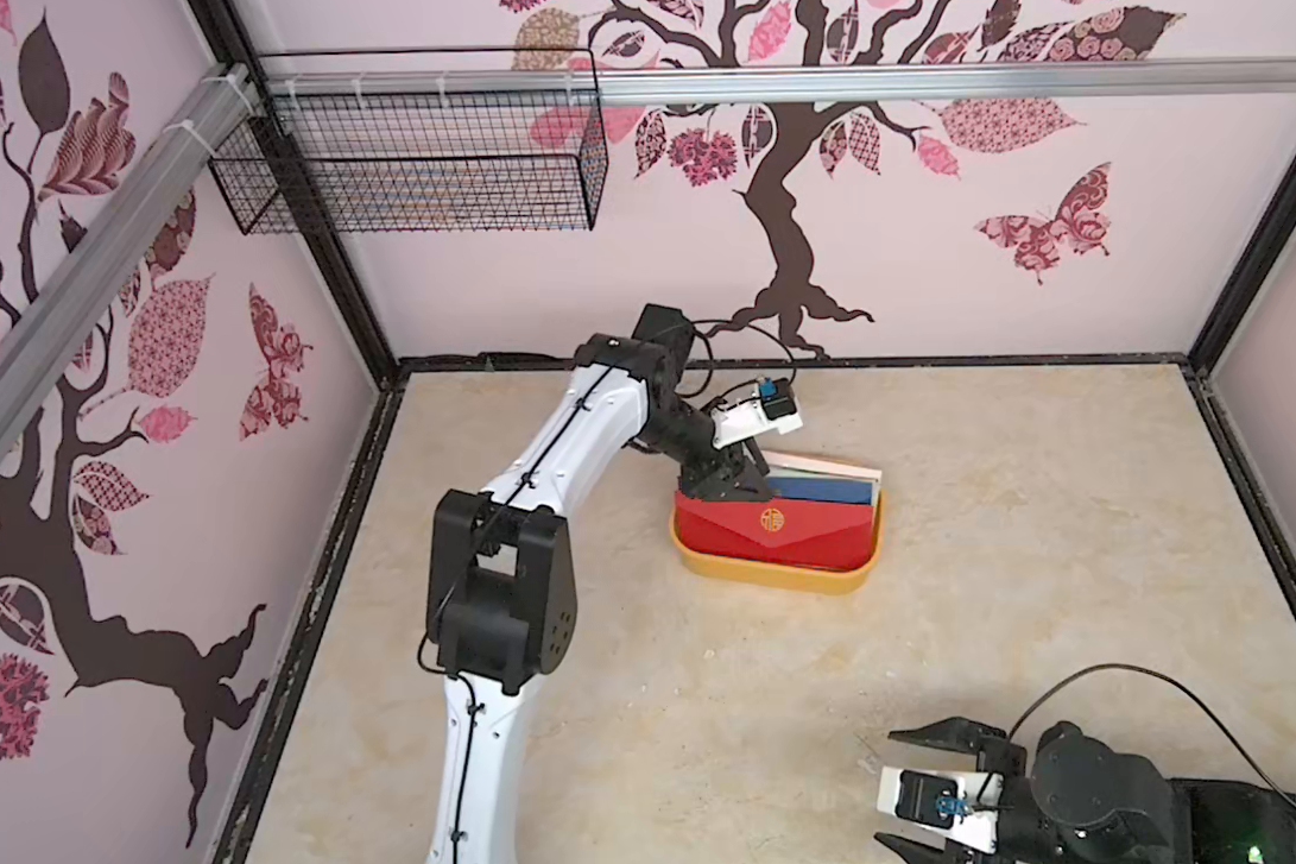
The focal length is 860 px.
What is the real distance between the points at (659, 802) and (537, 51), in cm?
80.8
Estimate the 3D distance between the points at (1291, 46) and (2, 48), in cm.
120.4
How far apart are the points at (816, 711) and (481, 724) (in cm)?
40.4
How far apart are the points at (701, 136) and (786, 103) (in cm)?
11.1
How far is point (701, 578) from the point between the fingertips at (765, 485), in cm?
14.1
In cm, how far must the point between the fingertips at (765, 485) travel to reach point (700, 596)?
15.9
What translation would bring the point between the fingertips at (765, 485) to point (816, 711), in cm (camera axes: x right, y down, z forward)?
5.4, 23.8, -3.5
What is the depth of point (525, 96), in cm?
93.4
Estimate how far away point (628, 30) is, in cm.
93.6
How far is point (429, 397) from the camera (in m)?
1.220
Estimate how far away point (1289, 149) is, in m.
1.036
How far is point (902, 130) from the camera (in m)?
1.025
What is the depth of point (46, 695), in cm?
68.5
